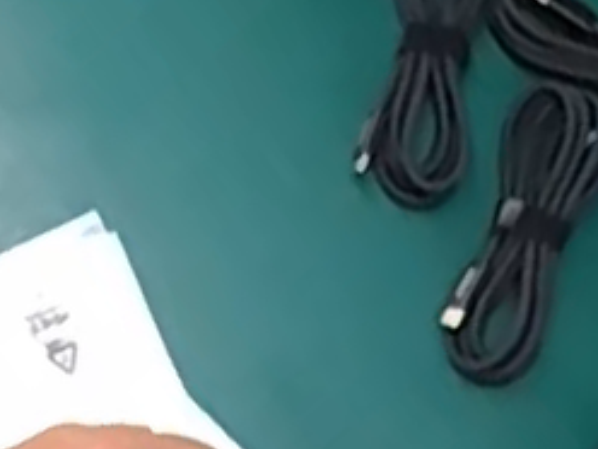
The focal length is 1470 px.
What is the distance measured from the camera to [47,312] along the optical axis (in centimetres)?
52.1

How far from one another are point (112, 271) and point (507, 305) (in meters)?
0.142

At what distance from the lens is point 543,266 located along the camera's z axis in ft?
1.767

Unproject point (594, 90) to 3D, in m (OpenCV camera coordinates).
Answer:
(0.110, -0.050, 0.552)

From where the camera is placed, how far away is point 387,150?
0.548m

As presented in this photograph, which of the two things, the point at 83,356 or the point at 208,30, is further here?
the point at 208,30

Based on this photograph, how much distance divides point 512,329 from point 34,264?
0.565 ft

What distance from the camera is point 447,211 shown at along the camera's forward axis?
0.551m

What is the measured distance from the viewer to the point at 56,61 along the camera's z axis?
56.4 centimetres

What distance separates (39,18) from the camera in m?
0.569

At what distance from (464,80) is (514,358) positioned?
0.105 meters

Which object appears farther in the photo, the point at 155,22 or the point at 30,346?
the point at 155,22

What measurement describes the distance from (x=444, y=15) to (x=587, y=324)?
0.409ft

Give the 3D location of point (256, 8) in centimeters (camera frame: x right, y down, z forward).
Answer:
(-1.7, -8.5, 57.5)

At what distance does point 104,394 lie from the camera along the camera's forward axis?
0.517 meters

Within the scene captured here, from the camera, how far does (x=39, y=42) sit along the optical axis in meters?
0.565

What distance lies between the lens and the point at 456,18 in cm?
55.0

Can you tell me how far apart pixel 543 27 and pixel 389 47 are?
0.058m

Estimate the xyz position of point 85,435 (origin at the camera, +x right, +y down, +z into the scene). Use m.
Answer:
(-0.068, 0.068, 0.473)

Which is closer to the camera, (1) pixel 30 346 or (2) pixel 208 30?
(1) pixel 30 346

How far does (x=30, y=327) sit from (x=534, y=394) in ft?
0.594
